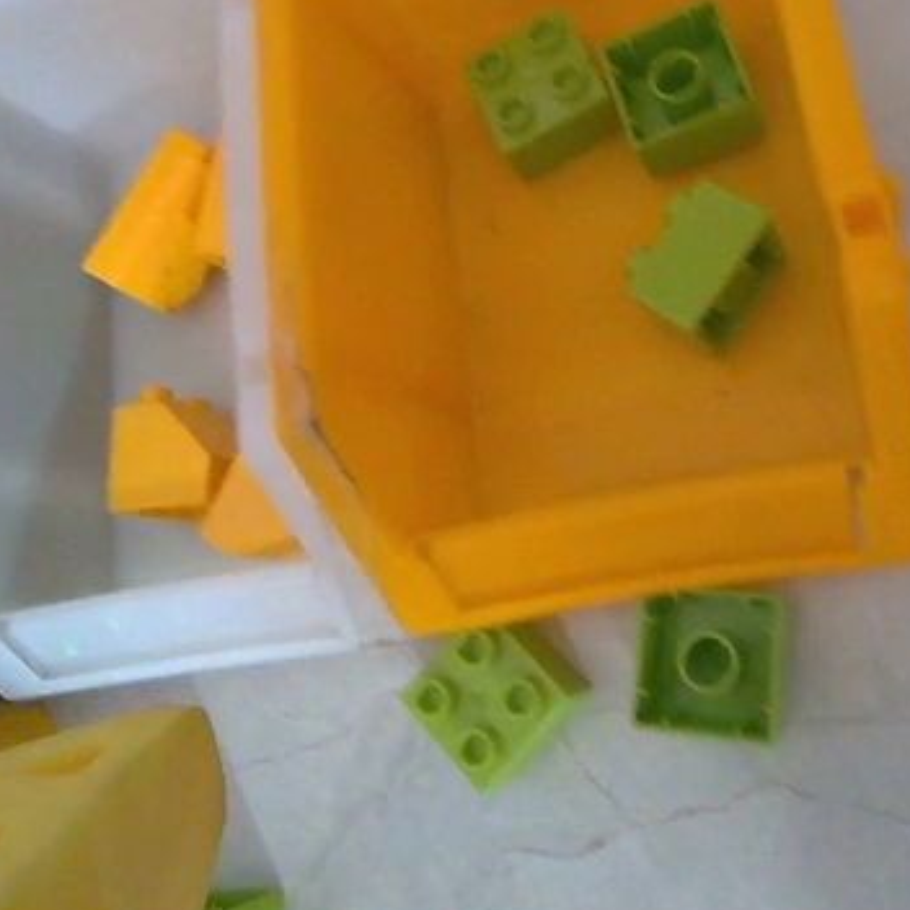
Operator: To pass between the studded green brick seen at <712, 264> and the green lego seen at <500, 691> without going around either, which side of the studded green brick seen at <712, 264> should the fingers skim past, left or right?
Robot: left
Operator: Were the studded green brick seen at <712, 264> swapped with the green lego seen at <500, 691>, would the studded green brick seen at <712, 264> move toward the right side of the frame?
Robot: no
